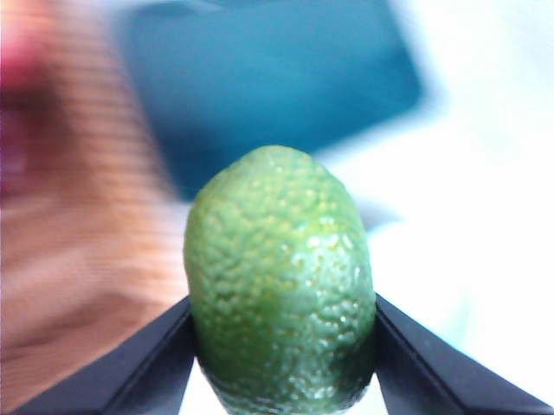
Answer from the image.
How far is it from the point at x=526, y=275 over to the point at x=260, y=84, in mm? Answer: 319 millimetres.
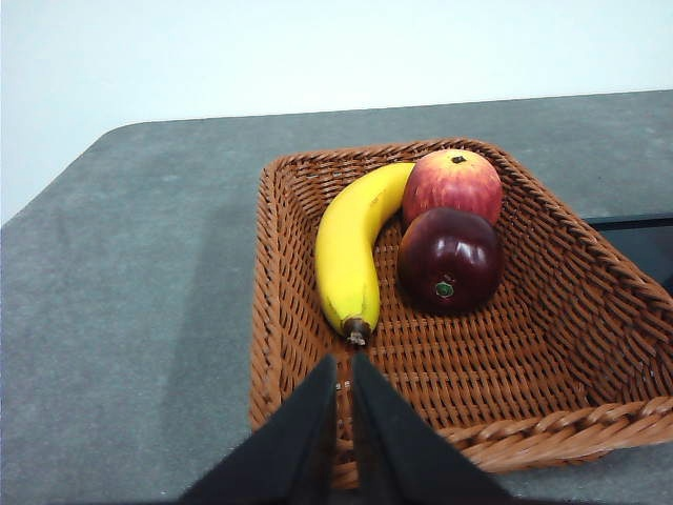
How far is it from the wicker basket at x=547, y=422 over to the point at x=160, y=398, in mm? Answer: 197 millimetres.
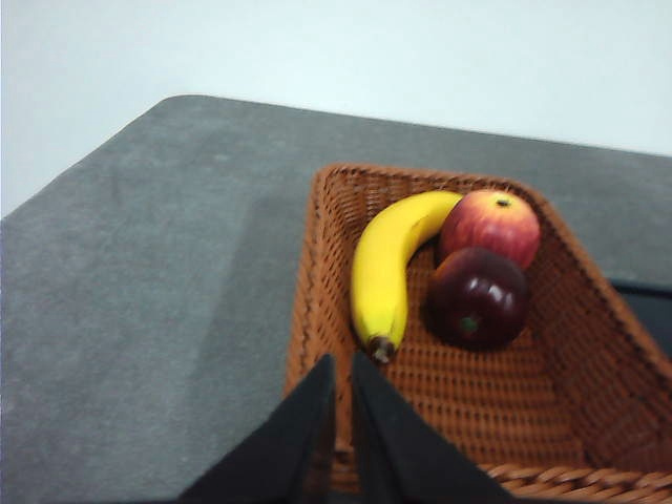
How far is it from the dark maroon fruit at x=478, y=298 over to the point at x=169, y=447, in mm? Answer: 188 millimetres.
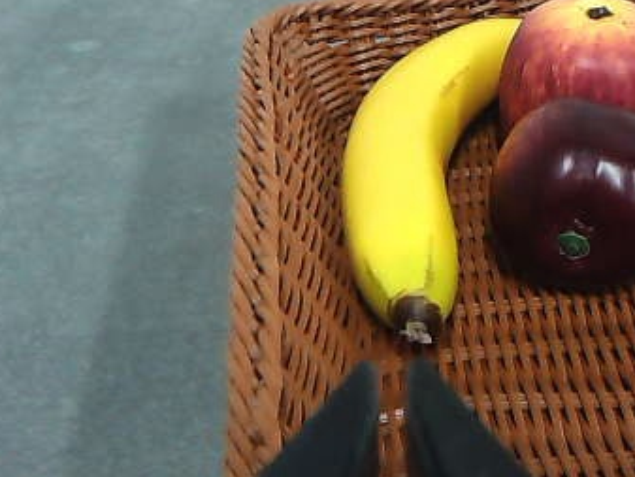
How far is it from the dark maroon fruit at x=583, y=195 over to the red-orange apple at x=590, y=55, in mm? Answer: 70 millimetres.
